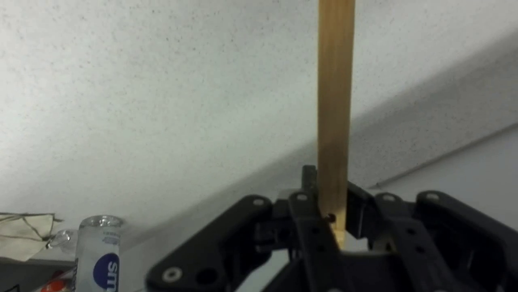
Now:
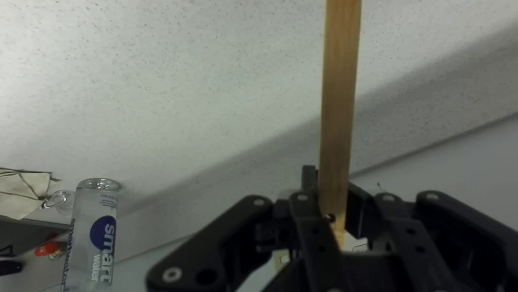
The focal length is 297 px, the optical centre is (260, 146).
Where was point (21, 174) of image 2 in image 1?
[24, 218]
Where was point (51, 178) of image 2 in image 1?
[54, 219]
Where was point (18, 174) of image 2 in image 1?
[21, 218]
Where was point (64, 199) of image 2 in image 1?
[67, 238]
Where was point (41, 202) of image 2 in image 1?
[45, 243]
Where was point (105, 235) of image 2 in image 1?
[108, 273]
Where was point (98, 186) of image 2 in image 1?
[101, 223]
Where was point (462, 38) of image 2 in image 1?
[440, 62]
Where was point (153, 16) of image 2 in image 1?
[142, 68]
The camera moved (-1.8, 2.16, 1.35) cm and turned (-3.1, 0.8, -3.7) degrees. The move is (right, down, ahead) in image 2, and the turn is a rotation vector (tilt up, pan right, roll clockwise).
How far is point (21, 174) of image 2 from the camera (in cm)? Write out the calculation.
Same point in image 1: (24, 218)
Lens distortion: small
With the camera's turn undone = (24, 218) rotated by (3.1, -0.8, 3.7) degrees = (16, 186)
Parallax in y = 186 - 174 = 12 px
Pixels from centre = 186 - 146 = 40 px
Depth = (focal length * move down - pixels from centre * move ahead) / parallax = (297 * 2.16 - 40 * 1.35) / 12 = (641.52 - 54) / 12 = 587.52 / 12 = 49.0 cm
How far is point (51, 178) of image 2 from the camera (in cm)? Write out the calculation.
Same point in image 1: (54, 219)
Lens distortion: small
With the camera's turn undone = (54, 219) rotated by (3.1, -0.8, 3.7) degrees = (46, 189)
Parallax in y = 189 - 178 = 11 px
Pixels from centre = 189 - 146 = 43 px
Depth = (focal length * move down - pixels from centre * move ahead) / parallax = (297 * 2.16 - 43 * 1.35) / 11 = (641.52 - 58.05) / 11 = 583.47 / 11 = 53.0 cm
